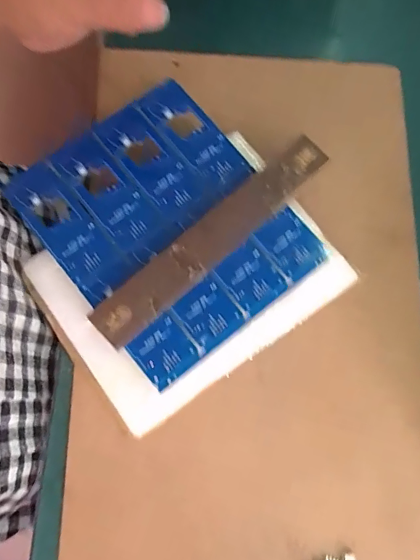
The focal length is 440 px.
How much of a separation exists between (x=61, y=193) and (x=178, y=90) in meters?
0.128

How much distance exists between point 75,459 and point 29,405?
0.052 m

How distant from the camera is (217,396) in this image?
1.006 ft

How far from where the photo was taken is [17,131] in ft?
1.671

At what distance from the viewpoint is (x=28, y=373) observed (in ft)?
1.016

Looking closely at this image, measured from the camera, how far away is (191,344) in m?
0.301

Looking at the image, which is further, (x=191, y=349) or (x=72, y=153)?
(x=72, y=153)

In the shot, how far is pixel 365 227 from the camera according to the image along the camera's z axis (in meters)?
0.367

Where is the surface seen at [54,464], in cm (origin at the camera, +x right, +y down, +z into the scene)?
(-10.9, 12.9, 29.2)

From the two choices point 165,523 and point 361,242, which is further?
point 361,242

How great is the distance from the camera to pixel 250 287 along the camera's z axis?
318 mm

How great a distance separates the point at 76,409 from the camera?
11.88 inches

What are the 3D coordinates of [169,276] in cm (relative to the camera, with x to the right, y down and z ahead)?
(-2.8, -0.2, 29.9)

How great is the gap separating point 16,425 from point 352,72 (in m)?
0.408

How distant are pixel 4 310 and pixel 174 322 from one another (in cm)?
11.7

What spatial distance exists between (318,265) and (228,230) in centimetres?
7.1

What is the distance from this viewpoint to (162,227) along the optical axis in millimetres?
326

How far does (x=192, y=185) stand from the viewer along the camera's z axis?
34.1cm

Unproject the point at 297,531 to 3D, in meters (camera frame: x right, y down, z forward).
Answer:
(0.061, 0.175, 0.293)

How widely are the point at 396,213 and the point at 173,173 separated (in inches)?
7.20

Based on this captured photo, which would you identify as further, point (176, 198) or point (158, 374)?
point (176, 198)
